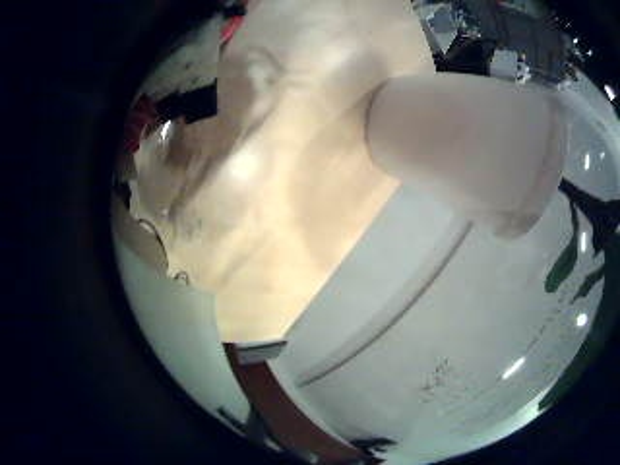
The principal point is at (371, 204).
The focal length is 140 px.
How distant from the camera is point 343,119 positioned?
15.6cm

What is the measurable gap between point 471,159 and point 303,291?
1.140ft

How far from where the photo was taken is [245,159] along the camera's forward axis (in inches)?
4.16

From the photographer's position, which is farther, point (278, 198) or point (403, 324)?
point (403, 324)

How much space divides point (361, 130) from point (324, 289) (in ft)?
3.037

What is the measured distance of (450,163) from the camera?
11.5 cm

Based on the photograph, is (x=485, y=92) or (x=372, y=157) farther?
(x=372, y=157)

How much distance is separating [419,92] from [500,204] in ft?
0.431

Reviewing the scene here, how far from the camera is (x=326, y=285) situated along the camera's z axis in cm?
80.3

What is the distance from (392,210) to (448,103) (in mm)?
688

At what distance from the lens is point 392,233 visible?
736mm

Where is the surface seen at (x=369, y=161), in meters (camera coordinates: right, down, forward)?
(-0.005, -0.066, 0.217)

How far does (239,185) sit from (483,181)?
0.732 feet

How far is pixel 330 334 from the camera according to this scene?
0.676 meters

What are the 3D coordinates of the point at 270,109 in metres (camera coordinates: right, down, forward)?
(-0.094, -0.088, 0.100)

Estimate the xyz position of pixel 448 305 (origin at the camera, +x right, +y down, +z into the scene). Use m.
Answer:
(0.330, 0.433, 0.501)

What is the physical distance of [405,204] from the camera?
756 millimetres

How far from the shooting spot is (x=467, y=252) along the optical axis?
0.546m

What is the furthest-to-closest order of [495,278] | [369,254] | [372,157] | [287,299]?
[369,254], [495,278], [287,299], [372,157]

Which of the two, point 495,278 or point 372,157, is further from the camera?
point 495,278

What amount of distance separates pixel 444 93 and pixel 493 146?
0.066 m

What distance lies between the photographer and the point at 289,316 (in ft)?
0.864

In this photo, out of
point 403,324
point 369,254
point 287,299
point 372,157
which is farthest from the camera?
point 369,254
